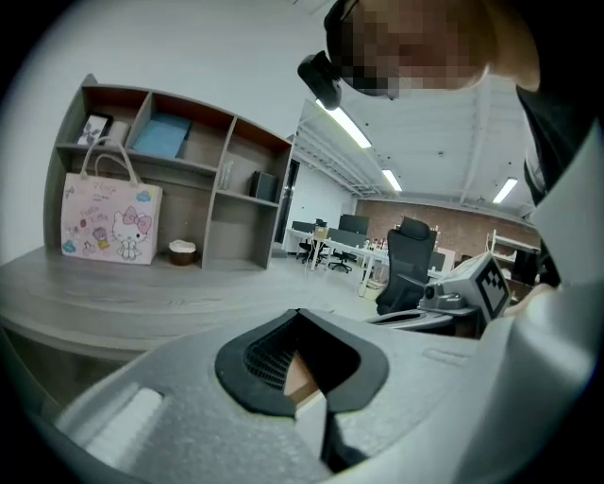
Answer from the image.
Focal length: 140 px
Estimate the depth separation of point (317, 189) relative to point (182, 146). [feet]

11.6 feet more distance.

Give me the depth of point (222, 218). [feet]

Estimated at 1.8 feet.

Distance from camera: which is greater, point (276, 137) or point (310, 240)?

Point (310, 240) is more distant.

Is point (346, 155) nearer than 5 feet to the camera or not? Yes or no?

no

How far is point (421, 164) from me, looking through this camera (feet)?

I'd estimate 7.6 feet.

